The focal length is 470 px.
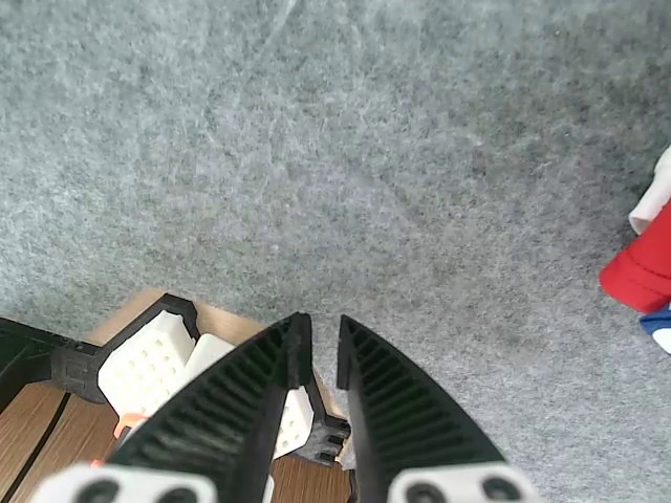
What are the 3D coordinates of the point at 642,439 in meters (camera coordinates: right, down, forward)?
(0.154, 0.097, 0.245)

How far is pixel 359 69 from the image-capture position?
6.32 inches

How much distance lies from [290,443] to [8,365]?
14.7 cm

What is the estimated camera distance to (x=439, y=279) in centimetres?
20.3

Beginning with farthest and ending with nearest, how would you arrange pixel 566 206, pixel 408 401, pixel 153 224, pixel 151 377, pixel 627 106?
1. pixel 151 377
2. pixel 153 224
3. pixel 566 206
4. pixel 627 106
5. pixel 408 401

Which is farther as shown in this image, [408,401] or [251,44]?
[251,44]

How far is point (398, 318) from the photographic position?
0.713 ft

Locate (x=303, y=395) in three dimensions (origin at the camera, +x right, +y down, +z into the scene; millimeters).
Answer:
(-22, 74, 243)

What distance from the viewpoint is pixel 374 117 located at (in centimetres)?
16.9

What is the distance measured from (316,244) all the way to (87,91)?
0.103 meters

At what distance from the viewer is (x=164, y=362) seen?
22.4 centimetres

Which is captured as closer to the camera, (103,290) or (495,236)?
(495,236)

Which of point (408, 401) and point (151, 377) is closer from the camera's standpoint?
point (408, 401)

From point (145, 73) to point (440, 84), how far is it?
10.4 centimetres

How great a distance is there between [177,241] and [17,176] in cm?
6.9

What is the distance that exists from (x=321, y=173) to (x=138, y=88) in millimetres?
72

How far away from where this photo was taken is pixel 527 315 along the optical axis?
0.687ft

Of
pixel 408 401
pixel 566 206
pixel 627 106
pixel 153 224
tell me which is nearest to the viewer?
pixel 408 401

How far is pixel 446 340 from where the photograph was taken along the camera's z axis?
0.222 meters

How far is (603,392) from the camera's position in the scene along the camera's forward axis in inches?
9.05

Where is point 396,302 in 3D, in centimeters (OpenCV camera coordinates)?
(2.3, 2.3, 21.2)

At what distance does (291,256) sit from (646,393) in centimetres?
18.2

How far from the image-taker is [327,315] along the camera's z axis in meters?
0.220
